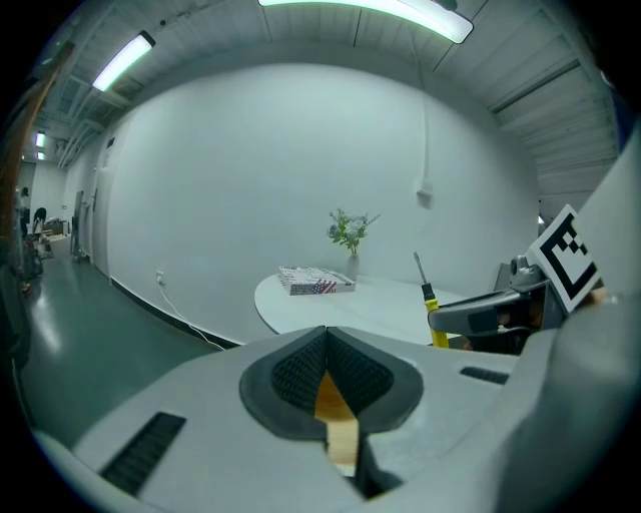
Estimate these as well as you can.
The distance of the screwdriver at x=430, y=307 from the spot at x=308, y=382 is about 16.2 cm.
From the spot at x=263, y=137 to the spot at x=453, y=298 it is 142.2 cm.
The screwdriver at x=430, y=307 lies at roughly 15.8 cm from the camera.
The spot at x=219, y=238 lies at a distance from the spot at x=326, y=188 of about 67.6 cm.
